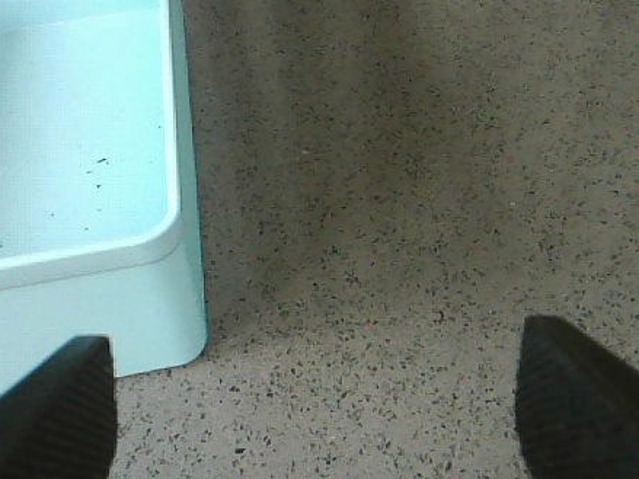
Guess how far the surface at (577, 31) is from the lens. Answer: 46.0 centimeters.
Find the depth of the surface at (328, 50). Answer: 47.1 centimeters.
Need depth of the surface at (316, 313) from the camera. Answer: 34.4 centimeters.
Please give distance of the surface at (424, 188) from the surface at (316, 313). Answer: 9.6 centimeters.
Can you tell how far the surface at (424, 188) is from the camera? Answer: 38.7 centimeters.
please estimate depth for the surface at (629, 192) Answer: 37.3 centimeters.
